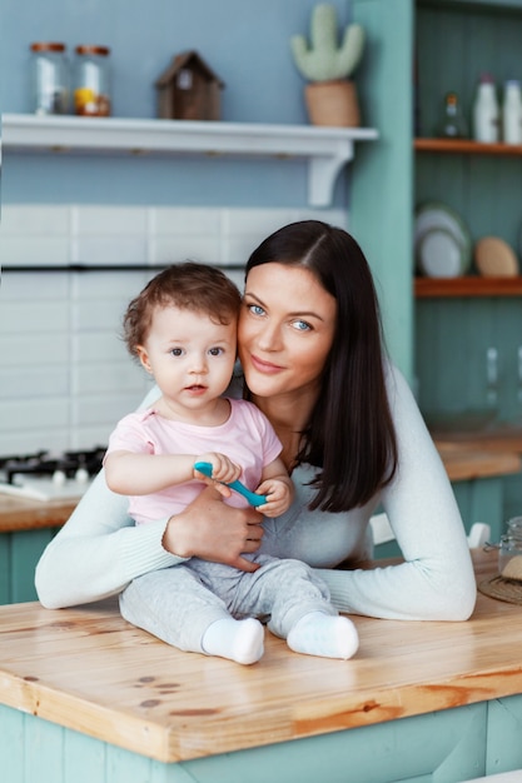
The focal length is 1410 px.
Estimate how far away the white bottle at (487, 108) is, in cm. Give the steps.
Endpoints: (485, 74), (485, 142)
Actual size ~ 23.6 cm
Apparent size = 142 - 74 = 68 px
Depth = focal length * actual size / apparent size = 1410 * 23.6 / 68 = 489.4 cm
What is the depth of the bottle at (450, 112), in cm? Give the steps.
Endpoints: (452, 92), (452, 138)
Actual size ~ 15.7 cm
Apparent size = 138 - 92 = 46 px
Depth = focal length * actual size / apparent size = 1410 * 15.7 / 46 = 481.2 cm
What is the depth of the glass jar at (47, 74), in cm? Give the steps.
Endpoints: (49, 42), (51, 114)
Actual size ~ 20.0 cm
Apparent size = sqrt((51 - 49)**2 + (114 - 42)**2) = 72 px
Depth = focal length * actual size / apparent size = 1410 * 20.0 / 72 = 391.7 cm
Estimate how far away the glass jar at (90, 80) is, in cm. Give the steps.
Endpoints: (92, 44), (92, 116)
Actual size ~ 20.3 cm
Apparent size = 116 - 44 = 72 px
Depth = focal length * actual size / apparent size = 1410 * 20.3 / 72 = 397.5 cm
